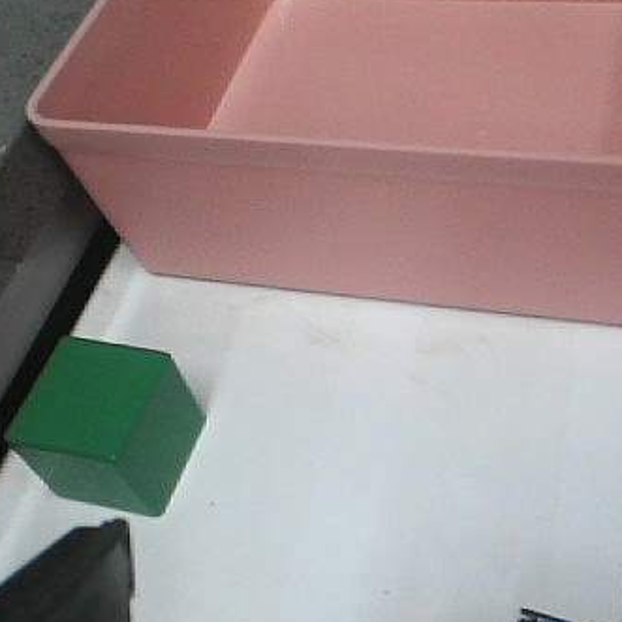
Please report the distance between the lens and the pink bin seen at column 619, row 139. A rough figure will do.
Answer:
44 centimeters.
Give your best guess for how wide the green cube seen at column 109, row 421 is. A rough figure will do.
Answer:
6 centimeters.
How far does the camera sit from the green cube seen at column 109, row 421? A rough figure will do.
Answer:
33 centimeters.
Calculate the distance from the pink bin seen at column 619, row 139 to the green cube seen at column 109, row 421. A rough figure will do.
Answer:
27 centimeters.
